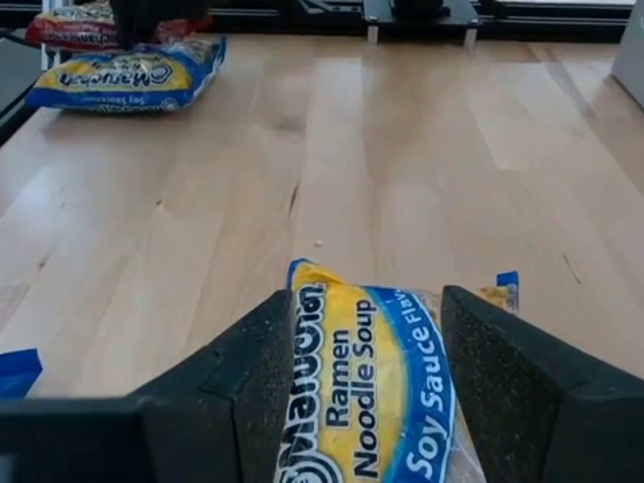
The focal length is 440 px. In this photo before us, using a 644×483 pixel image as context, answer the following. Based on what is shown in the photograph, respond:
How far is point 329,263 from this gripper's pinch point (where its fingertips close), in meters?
0.142

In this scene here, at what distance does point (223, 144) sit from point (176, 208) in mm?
77

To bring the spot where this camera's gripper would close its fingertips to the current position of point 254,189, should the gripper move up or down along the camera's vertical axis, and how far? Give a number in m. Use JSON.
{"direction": "up", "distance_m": 0.053}

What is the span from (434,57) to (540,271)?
293 millimetres

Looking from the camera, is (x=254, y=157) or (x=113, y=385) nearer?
(x=113, y=385)

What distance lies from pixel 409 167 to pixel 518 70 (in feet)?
0.689

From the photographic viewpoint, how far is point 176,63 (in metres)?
0.348

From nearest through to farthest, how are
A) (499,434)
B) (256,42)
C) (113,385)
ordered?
(499,434) → (113,385) → (256,42)

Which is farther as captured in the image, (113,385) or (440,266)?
(440,266)

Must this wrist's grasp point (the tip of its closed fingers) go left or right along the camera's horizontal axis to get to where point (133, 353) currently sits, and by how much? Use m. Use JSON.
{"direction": "left", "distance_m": 0.101}

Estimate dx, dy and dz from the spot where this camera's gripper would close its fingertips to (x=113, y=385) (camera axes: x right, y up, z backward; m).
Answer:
(-0.105, -0.047, -0.088)

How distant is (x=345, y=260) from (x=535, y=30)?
40.3cm

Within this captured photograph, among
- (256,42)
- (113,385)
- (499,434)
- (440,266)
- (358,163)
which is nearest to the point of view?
(499,434)

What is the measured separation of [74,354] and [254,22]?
0.410m

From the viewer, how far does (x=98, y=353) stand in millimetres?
209

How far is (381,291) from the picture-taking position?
0.632 feet

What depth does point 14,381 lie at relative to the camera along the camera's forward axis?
18.2cm

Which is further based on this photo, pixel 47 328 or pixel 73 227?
pixel 73 227

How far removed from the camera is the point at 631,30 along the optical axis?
38.1 centimetres

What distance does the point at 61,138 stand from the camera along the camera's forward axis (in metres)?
0.339

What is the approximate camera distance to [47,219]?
0.275m

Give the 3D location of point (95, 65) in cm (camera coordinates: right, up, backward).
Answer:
(-18.5, 14.4, -35.4)

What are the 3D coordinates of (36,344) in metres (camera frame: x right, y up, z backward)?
(-0.139, -0.050, -0.212)

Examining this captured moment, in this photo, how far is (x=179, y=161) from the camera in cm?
32.0

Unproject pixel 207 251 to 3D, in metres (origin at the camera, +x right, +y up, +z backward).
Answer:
(-0.067, -0.006, -0.257)

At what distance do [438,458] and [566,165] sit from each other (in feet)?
0.850

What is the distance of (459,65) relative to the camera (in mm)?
441
